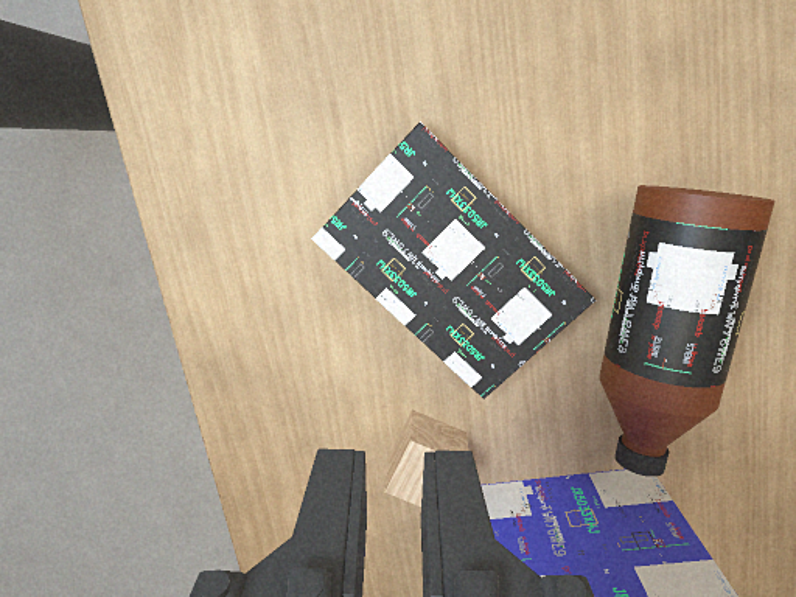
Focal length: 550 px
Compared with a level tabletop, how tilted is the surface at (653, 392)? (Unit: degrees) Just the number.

28

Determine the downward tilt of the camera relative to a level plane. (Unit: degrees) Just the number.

74

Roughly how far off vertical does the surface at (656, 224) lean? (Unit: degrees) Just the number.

31

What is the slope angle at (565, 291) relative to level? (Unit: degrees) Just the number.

0

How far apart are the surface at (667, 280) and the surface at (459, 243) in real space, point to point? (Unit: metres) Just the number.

0.115

